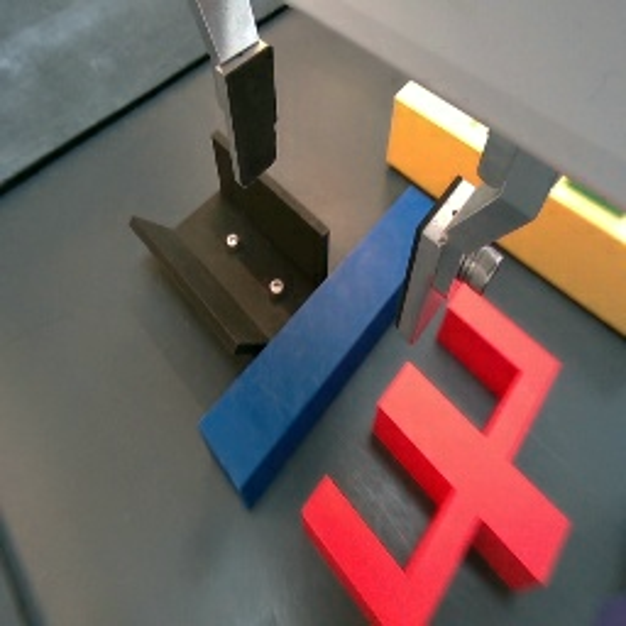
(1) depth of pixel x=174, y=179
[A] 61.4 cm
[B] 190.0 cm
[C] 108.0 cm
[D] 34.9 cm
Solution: D
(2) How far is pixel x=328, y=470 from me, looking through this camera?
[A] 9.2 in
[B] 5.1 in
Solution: A
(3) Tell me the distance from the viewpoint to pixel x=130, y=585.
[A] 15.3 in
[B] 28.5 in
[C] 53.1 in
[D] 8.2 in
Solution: D
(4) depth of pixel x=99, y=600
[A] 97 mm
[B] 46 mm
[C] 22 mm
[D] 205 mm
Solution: D
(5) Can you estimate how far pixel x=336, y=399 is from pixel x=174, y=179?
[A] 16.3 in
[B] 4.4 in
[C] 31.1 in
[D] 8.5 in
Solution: D
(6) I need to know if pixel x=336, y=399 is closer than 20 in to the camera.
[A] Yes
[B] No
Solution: A
